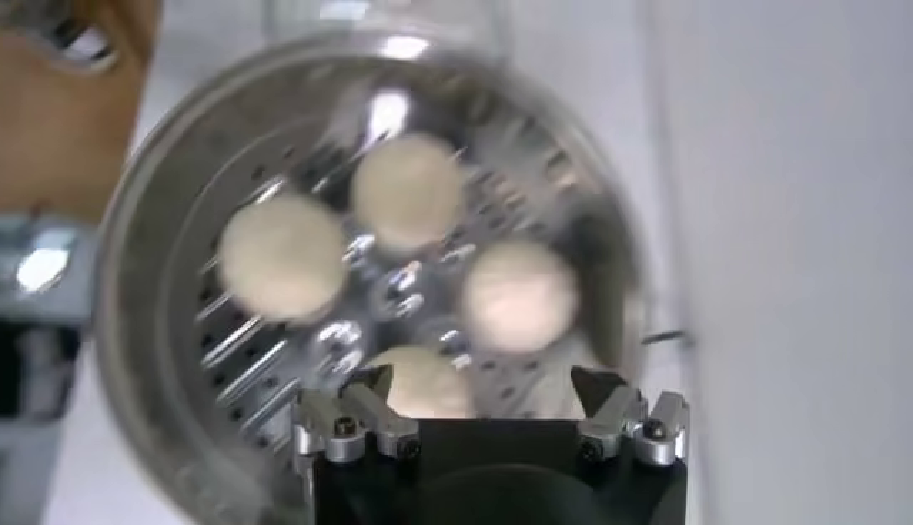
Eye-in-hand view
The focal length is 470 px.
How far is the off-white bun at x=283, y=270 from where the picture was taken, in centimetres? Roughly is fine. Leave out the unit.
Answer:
28
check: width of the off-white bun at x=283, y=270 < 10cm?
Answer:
Yep.
